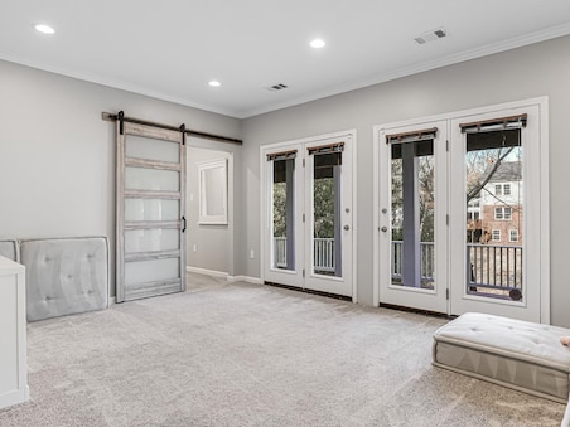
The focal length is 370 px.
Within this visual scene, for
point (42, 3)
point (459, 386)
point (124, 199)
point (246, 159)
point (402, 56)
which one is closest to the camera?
point (459, 386)

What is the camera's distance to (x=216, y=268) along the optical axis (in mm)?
6706

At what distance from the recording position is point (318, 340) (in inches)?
126

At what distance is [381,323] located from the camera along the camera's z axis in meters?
3.72

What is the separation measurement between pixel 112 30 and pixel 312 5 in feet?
5.95

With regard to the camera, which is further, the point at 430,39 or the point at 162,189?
the point at 162,189

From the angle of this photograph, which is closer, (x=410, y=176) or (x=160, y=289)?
(x=410, y=176)

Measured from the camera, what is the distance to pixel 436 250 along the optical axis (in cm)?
391

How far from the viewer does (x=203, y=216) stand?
7.04 m

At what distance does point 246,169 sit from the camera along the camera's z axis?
6.08 meters

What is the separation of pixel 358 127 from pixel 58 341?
3800 mm

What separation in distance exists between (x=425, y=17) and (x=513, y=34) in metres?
0.94

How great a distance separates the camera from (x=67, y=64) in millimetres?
4241

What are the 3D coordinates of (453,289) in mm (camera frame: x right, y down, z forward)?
(1751, 787, 3782)

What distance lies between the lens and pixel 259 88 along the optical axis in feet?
16.3

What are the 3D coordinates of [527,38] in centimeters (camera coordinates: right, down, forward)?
(222, -160, 333)

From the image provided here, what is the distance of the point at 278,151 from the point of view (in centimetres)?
555

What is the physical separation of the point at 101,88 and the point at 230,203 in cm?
238

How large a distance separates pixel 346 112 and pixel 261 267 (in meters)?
2.64

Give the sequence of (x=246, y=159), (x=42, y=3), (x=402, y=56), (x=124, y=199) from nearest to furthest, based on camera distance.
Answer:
(x=42, y=3)
(x=402, y=56)
(x=124, y=199)
(x=246, y=159)

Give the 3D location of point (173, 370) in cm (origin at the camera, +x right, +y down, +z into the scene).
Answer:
(-77, 110, 263)

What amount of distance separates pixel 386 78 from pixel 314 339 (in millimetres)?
3021

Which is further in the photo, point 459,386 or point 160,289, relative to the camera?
point 160,289
